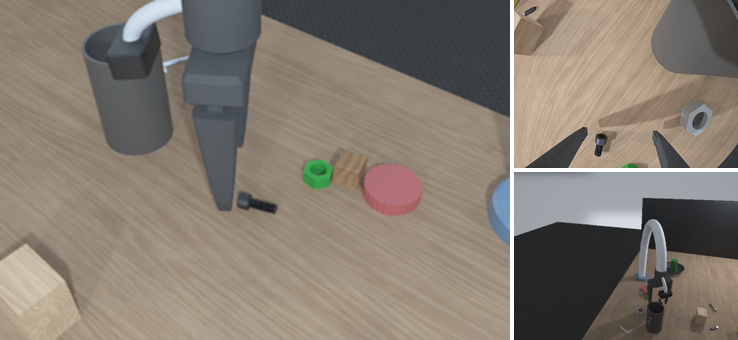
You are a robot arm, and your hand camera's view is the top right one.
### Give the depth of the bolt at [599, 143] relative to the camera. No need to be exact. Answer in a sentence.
The bolt at [599, 143] sits about 12 cm away.

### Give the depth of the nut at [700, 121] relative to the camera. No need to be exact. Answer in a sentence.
The nut at [700, 121] sits about 12 cm away.

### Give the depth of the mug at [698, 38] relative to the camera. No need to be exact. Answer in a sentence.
The mug at [698, 38] sits about 4 cm away.

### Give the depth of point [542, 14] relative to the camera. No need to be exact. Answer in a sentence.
Point [542, 14] sits about 12 cm away.

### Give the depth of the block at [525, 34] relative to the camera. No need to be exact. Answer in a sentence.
The block at [525, 34] sits about 10 cm away.

